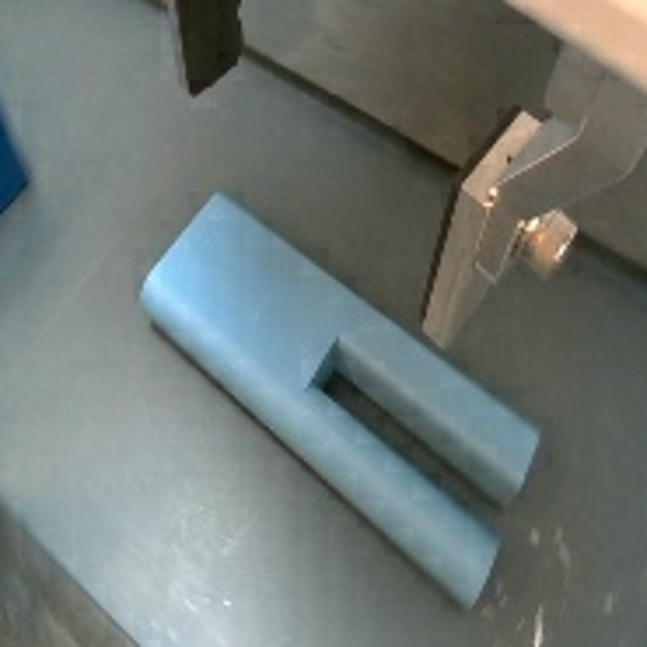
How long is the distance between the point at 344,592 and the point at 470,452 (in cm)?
5.7

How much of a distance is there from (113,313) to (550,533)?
186mm

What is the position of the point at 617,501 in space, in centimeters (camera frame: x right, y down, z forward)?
(10.8, 4.9, 21.0)

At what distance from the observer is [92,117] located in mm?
284

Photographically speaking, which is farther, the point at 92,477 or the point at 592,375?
the point at 592,375

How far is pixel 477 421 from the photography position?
200 mm

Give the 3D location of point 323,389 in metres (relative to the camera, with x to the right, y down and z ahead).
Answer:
(0.000, 0.020, 0.223)

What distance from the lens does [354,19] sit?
27.5cm

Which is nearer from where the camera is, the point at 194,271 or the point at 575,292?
the point at 194,271

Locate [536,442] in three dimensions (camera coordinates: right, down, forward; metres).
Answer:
(0.074, 0.031, 0.197)

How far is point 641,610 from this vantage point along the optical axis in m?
0.20

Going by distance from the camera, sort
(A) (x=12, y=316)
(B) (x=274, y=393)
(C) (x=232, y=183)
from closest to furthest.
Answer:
(B) (x=274, y=393), (A) (x=12, y=316), (C) (x=232, y=183)

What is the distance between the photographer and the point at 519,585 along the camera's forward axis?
197 mm

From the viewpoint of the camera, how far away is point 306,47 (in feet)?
0.94

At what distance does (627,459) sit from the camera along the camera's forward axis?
0.22m

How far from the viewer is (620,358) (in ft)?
0.77

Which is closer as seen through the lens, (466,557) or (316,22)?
(466,557)

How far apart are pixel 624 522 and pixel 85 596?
0.19 meters

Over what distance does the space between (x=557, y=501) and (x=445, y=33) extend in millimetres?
164

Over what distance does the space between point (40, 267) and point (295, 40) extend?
6.20 inches

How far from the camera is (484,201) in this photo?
10.5cm

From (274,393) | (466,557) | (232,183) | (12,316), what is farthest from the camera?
(232,183)

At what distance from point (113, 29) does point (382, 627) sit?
0.29 metres
